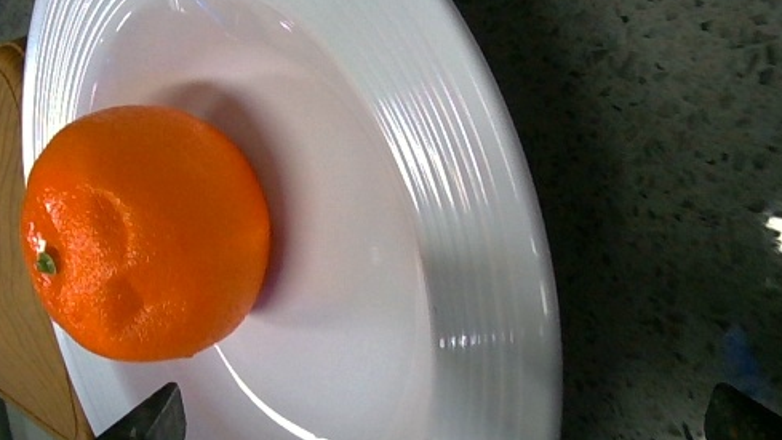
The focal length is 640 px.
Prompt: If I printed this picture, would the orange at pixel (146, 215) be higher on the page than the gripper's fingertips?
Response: yes

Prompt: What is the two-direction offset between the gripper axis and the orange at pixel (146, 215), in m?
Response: 0.064 m left, 0.002 m up

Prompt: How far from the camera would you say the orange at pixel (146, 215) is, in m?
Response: 0.153 m

